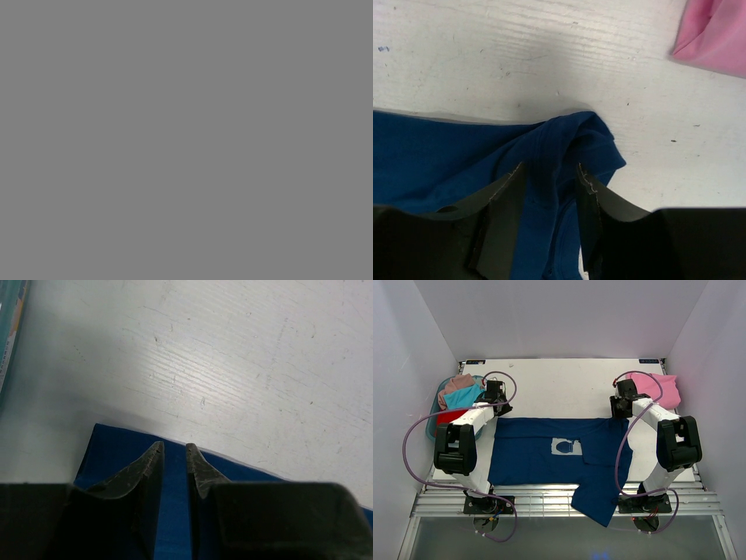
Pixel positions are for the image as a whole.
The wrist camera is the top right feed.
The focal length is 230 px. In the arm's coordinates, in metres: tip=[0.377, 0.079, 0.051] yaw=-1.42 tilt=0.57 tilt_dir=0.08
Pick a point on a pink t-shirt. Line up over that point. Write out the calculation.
Pink t-shirt: pixel (717, 35)
Where the gripper would land: (550, 168)
Gap right in the picture ≈ 0.096 m
Gap up in the picture ≈ 0.082 m
Picture right, in the arm's axes = (cos(yaw), sin(yaw)) = (cos(-1.42), sin(-1.42)) = (0.150, -0.989)
Picture up, in the arm's axes = (-sin(yaw), cos(yaw)) = (0.989, 0.150)
Move = gap right * picture right + gap up * picture up = 0.096 * (0.150, -0.989) + 0.082 * (0.989, 0.150) = (0.095, -0.083) m
Target = tip + move = (0.377, 0.079) + (0.095, -0.083) = (0.472, -0.004) m
Length of the move = sqrt(0.095^2 + (-0.083)^2) = 0.126 m
Lined up before moving (within 0.02 m)? 0.126 >= 0.02, so no
